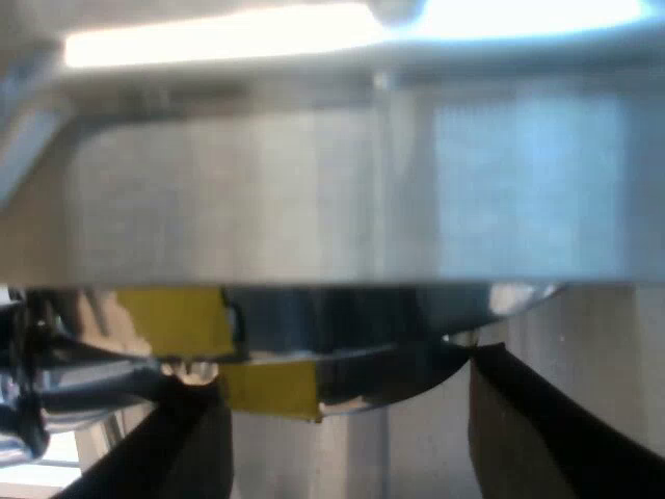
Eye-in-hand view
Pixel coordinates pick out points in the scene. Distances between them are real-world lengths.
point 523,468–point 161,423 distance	52 mm
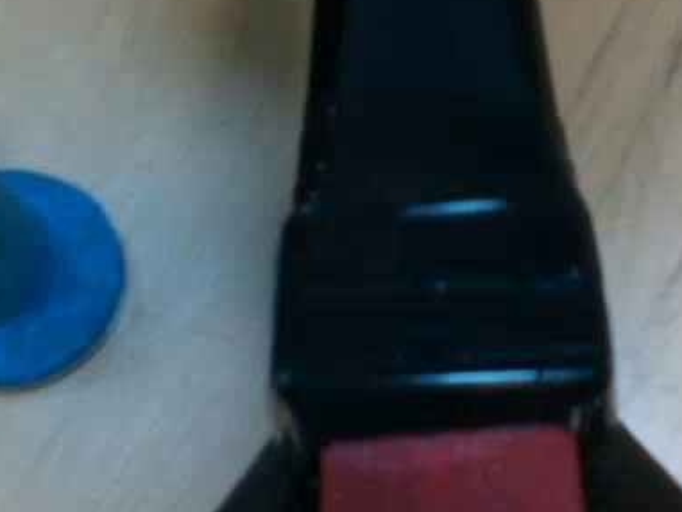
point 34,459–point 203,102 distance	94 mm
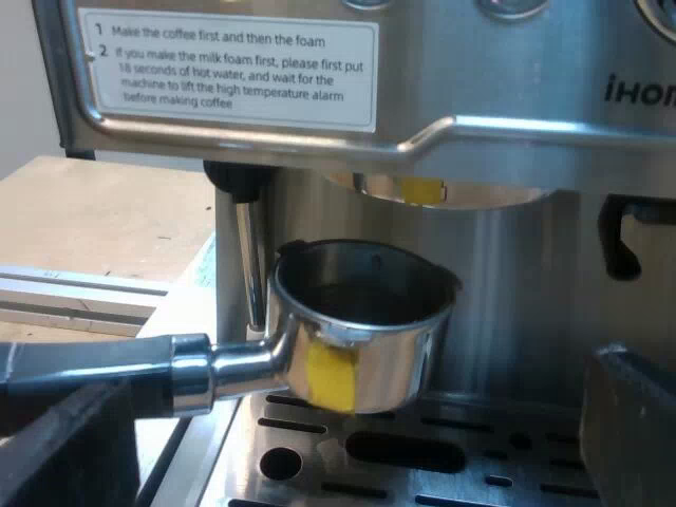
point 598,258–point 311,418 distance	155 mm
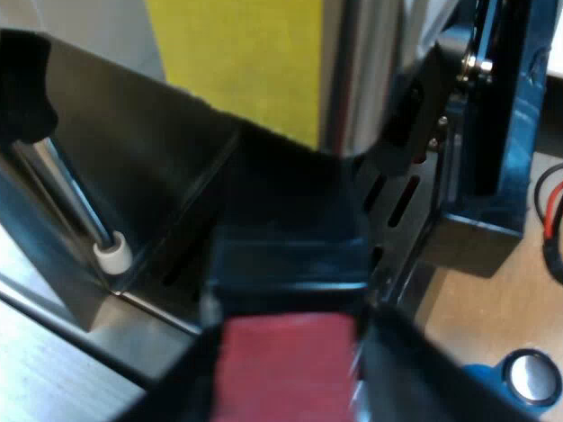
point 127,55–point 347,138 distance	38 mm
